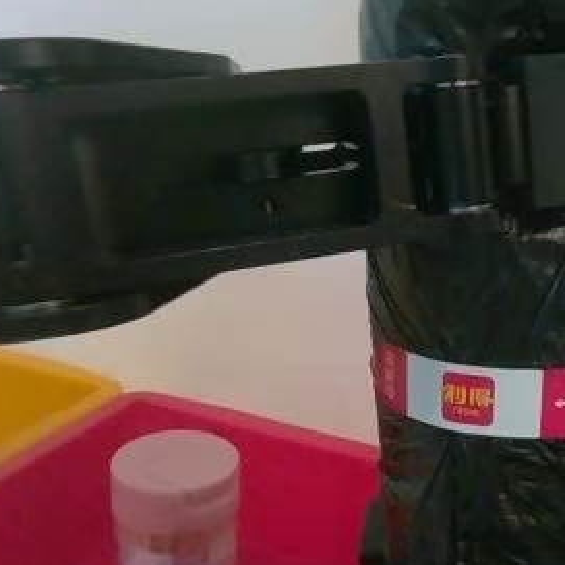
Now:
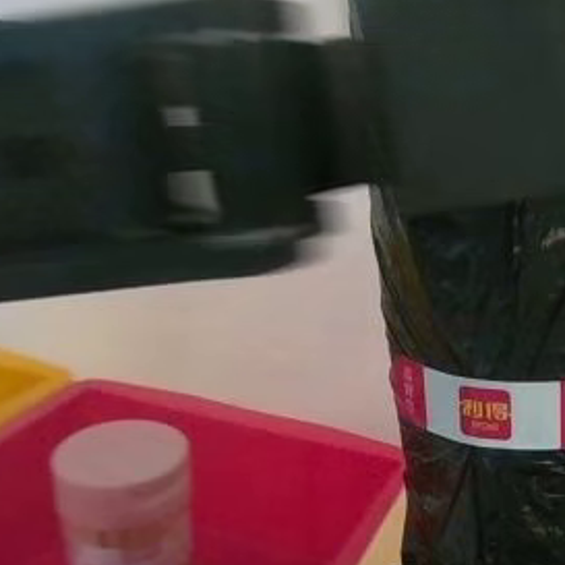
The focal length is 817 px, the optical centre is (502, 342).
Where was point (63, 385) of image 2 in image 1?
[114, 397]
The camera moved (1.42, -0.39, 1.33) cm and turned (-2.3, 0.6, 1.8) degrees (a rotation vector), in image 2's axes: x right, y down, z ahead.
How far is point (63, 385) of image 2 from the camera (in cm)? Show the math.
Match in image 1: (114, 397)
Lens distortion: small
Without the rotation = (114, 397) rotated by (2.3, -0.6, -1.8) degrees = (106, 377)
Shift in x = 106 - 63 = 43 px
Pixels from centre = 106 - 502 = -396 px
Depth = (focal length * move right - pixels from centre * move ahead) / shift = (817 * 1.42 - (-396) * 1.33) / 43 = (1160.14 - (-526.68)) / 43 = 1686.82 / 43 = 39.2 cm
